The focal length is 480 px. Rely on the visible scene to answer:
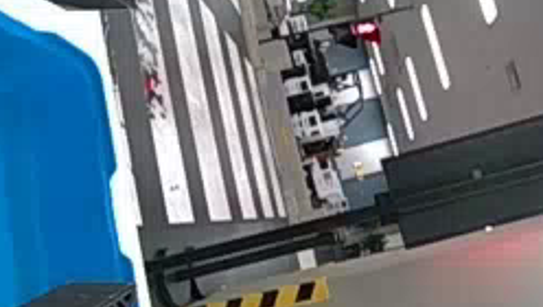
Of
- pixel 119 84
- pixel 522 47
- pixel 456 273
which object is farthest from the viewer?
pixel 522 47

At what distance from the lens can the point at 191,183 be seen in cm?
321.4

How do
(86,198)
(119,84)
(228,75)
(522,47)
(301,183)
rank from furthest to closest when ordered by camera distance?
1. (301,183)
2. (228,75)
3. (522,47)
4. (119,84)
5. (86,198)

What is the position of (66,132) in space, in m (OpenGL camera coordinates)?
(-0.198, 0.021, -0.479)

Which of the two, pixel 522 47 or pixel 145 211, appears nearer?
pixel 145 211

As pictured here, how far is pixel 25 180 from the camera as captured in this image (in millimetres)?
463

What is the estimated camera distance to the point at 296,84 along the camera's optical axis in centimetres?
812.8

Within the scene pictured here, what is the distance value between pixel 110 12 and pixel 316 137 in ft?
19.099

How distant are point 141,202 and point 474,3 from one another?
398.9 cm

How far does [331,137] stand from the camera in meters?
8.175

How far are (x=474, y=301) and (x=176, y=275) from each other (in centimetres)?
149.5

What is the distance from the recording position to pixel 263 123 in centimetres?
658.3

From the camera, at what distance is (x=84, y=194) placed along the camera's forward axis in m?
0.470

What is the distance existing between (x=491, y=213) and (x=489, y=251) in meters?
0.680

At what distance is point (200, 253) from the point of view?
1.715 m

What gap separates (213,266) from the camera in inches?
98.49

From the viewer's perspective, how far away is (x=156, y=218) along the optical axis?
8.461 ft

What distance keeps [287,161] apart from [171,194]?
15.899 feet

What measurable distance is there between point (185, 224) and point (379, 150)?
237.40 inches

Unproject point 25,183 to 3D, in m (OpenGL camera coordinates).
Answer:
(-0.229, -0.027, -0.462)

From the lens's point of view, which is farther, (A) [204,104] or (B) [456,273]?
(A) [204,104]

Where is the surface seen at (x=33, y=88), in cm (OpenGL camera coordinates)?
(-22.6, 6.2, -47.1)

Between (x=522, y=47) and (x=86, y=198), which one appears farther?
(x=522, y=47)
